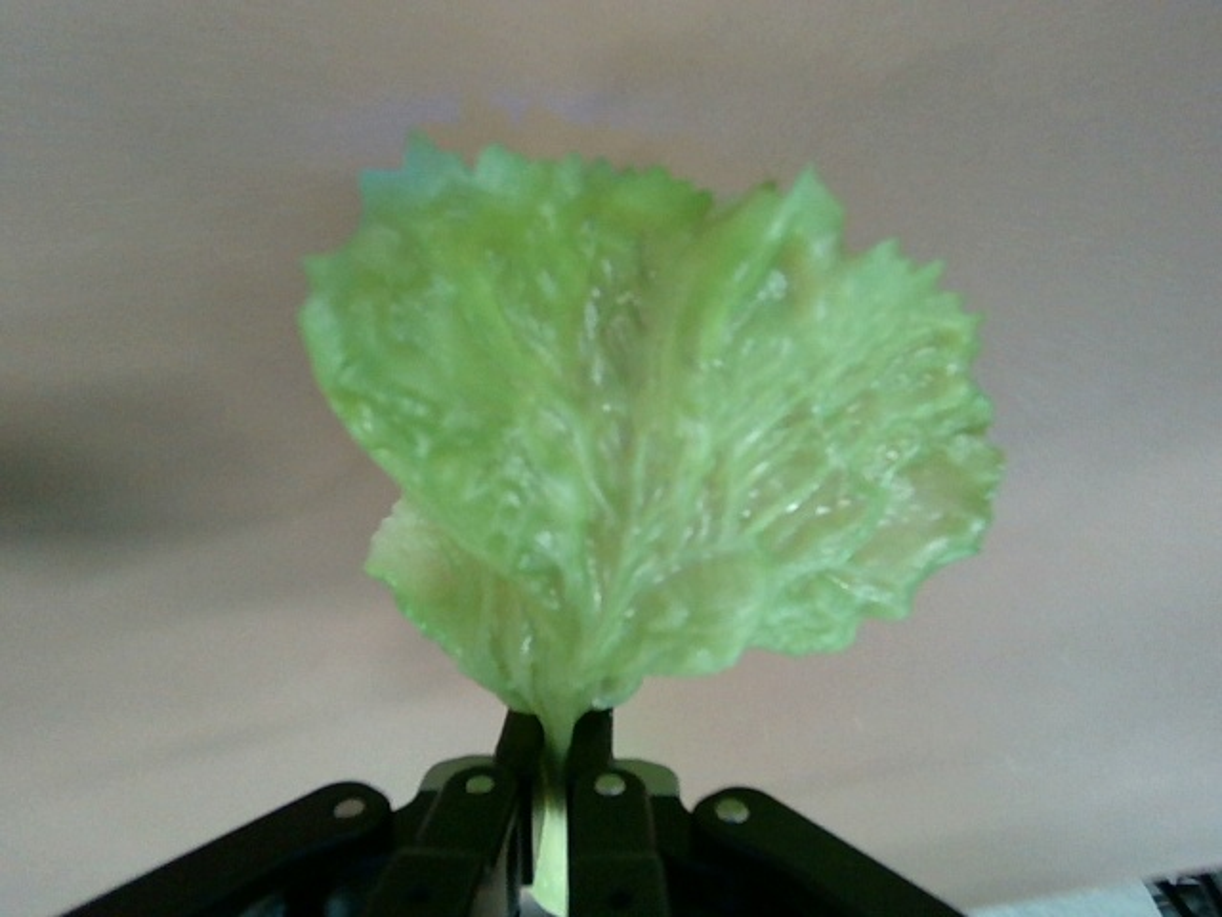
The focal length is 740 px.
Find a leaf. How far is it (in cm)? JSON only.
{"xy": [648, 497], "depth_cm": 13.3}
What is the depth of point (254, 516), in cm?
18.8
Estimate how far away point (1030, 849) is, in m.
0.49
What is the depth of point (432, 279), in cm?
12.6
